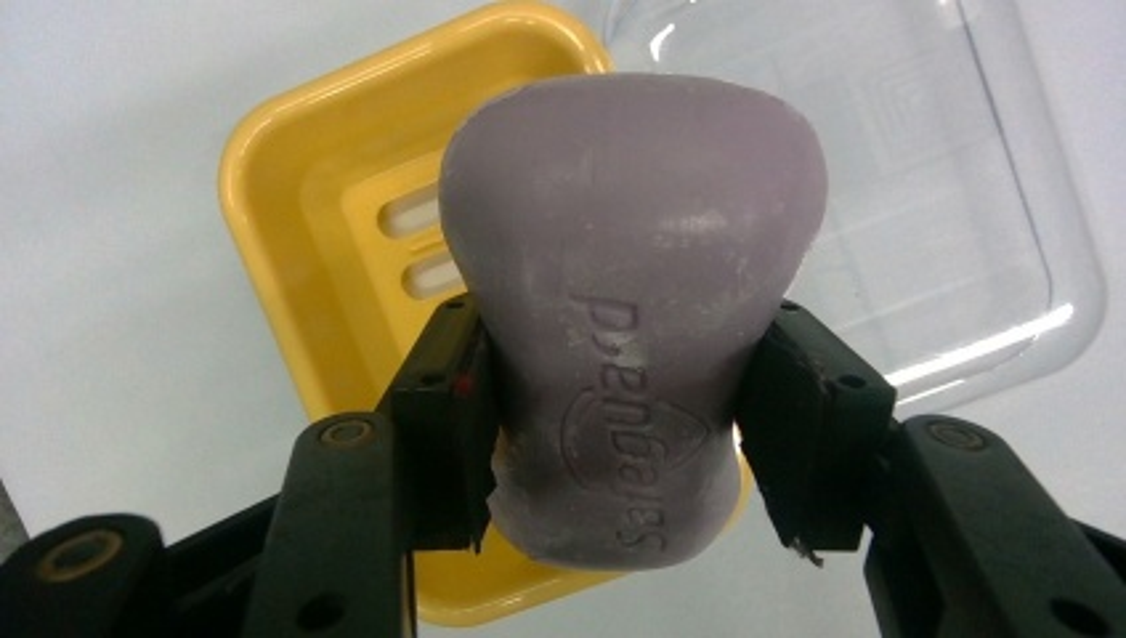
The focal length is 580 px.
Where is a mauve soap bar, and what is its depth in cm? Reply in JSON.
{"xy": [630, 192], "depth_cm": 6.6}
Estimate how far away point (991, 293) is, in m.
0.158
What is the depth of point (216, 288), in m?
0.167
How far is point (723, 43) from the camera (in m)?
0.154
